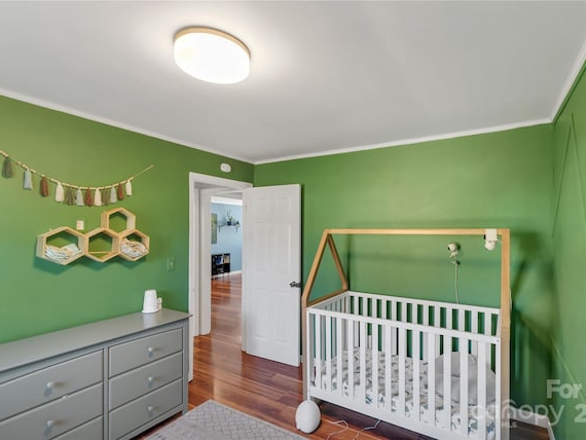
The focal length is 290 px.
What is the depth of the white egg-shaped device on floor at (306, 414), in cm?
210.9
